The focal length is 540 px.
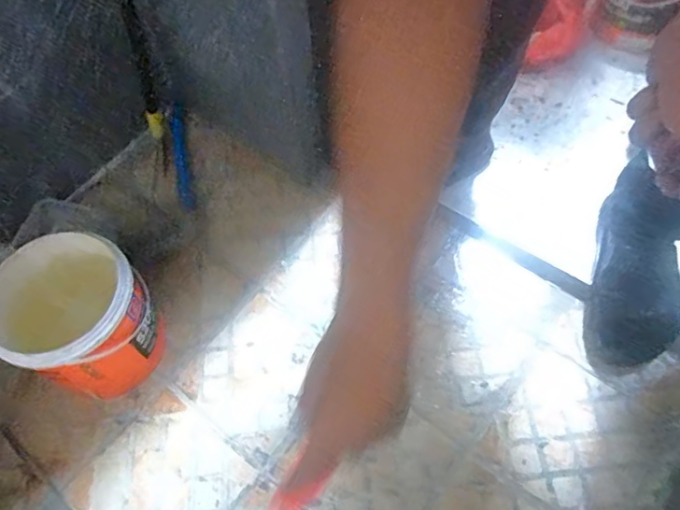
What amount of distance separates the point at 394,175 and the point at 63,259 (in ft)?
2.066

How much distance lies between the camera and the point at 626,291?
2.505 ft

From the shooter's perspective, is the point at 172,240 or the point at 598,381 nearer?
the point at 598,381

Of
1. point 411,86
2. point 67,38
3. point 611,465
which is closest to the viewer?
point 411,86

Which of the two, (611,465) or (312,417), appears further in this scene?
(611,465)

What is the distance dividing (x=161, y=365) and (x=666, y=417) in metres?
0.738

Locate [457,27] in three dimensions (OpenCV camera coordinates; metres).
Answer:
(0.072, -0.140, 0.332)

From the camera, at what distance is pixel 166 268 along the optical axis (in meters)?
0.918

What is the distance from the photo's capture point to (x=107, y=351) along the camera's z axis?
2.269ft

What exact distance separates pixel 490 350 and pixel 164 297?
20.81 inches

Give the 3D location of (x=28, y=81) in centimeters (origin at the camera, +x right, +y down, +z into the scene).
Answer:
(-50.9, -28.3, 87.2)

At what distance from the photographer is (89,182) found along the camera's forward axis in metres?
1.023

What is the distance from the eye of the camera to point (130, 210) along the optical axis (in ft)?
3.209

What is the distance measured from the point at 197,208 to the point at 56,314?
0.301 metres

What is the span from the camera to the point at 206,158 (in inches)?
40.56

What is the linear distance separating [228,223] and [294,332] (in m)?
0.253

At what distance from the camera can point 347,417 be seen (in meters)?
0.369

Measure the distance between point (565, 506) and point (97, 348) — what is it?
0.631 meters

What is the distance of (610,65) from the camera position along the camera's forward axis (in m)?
1.105

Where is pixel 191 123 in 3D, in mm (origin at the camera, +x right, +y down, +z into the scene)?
(-296, -260, 1062)

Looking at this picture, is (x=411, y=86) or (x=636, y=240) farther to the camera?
(x=636, y=240)

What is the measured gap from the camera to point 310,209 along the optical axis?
95.7 cm

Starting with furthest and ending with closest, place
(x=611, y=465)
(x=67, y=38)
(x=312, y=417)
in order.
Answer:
(x=67, y=38), (x=611, y=465), (x=312, y=417)
